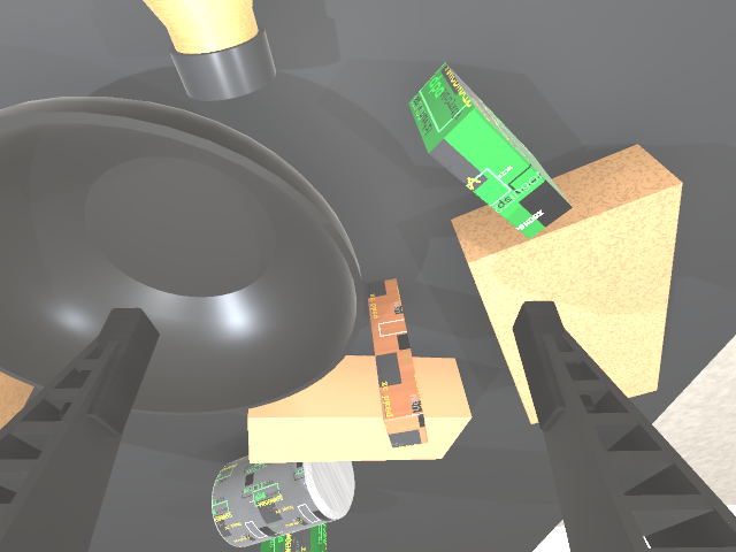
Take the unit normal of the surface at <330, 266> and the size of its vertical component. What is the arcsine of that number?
roughly 40 deg
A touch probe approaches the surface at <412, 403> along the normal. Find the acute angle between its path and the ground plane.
roughly 0 deg
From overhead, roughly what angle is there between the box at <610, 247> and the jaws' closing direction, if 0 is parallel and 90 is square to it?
roughly 67 deg
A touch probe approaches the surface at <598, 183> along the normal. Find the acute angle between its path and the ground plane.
roughly 0 deg
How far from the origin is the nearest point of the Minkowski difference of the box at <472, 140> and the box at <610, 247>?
roughly 1.0cm
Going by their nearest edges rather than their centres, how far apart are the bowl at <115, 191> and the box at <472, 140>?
roughly 4.1cm
